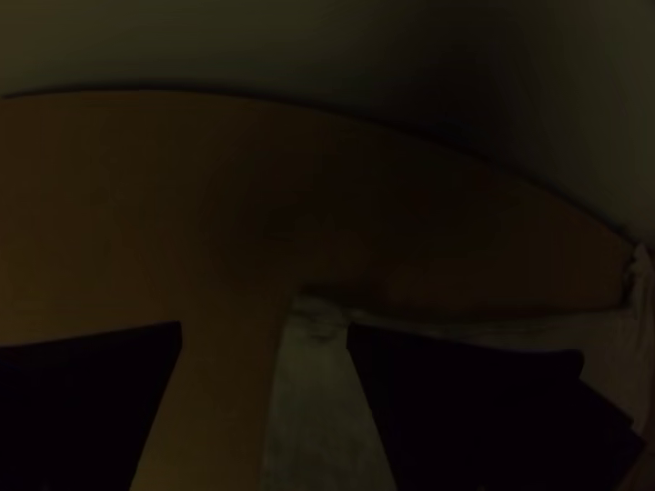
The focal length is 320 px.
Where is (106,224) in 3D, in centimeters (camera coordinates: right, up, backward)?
(-11.8, 1.2, -14.0)

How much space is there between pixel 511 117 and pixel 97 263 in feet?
0.979

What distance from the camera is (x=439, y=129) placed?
229 millimetres

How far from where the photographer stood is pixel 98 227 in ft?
0.455

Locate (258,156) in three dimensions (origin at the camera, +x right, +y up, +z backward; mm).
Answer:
(-38, 51, -173)

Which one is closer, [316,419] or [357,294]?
[316,419]

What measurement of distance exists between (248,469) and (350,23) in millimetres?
249

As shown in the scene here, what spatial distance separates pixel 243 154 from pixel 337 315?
0.104 metres

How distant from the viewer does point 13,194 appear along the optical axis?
0.124m

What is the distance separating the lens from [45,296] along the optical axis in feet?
0.395

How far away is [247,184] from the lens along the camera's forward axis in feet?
0.548

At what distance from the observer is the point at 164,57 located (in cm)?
16.0

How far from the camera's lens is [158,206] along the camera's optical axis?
15.1cm

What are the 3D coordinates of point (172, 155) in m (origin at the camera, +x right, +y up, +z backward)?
(-0.087, 0.053, -0.160)

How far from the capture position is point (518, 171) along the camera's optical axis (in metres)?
0.252

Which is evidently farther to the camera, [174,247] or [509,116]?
[509,116]

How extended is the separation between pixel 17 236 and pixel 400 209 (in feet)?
0.785

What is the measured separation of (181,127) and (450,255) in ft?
0.602

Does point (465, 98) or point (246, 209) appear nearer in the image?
point (246, 209)

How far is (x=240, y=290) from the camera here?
152 millimetres

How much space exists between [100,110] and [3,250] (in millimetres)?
115
